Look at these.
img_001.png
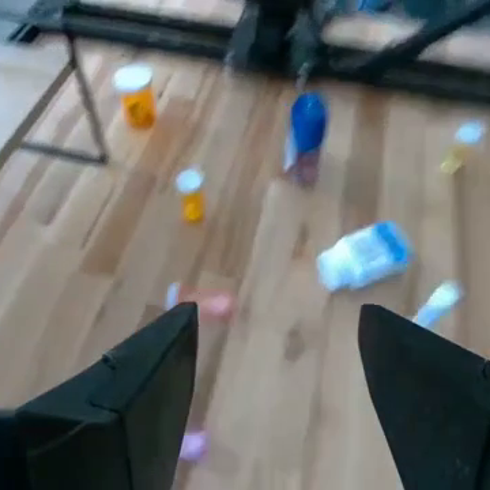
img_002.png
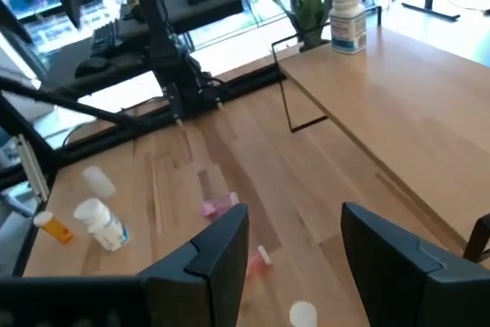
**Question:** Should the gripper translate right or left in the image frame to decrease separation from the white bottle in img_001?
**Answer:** Right.

